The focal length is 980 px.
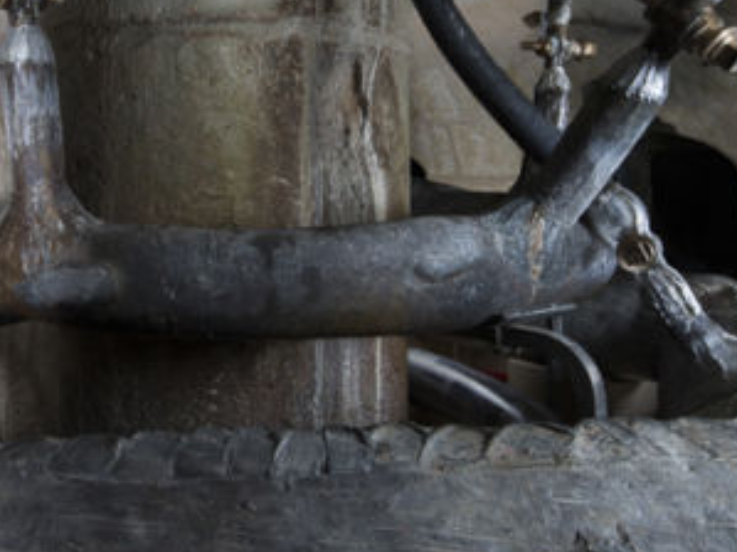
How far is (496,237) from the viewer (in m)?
1.64

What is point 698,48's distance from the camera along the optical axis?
1.43 m

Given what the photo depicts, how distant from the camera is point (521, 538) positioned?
1.23 m

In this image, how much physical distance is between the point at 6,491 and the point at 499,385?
2.01 metres

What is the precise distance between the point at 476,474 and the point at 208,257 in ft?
1.62

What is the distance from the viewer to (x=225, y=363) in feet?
6.28

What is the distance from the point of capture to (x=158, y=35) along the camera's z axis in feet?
6.13

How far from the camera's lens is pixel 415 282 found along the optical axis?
1.59m

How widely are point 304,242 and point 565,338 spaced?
1002 millimetres

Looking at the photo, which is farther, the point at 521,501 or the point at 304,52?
the point at 304,52

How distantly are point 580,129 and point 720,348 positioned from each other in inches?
22.2

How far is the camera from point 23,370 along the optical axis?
2.15 m

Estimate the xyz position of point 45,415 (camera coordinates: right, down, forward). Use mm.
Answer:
(-721, 313, 2104)

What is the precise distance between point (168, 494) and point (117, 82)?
0.99m

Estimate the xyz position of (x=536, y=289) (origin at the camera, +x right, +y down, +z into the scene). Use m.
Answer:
(0.24, 0.02, 1.70)

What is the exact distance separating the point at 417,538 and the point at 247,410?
2.64ft

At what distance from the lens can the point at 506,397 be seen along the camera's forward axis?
9.42ft

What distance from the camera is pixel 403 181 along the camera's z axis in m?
2.19

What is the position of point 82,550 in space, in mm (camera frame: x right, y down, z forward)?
(-331, 314, 1103)
